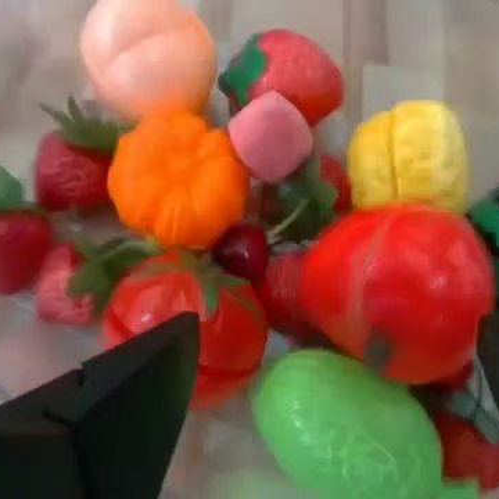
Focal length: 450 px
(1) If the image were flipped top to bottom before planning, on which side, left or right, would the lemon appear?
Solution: Right.
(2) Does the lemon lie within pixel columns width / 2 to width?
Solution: Yes.
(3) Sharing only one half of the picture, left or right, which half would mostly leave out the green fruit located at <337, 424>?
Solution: Left.
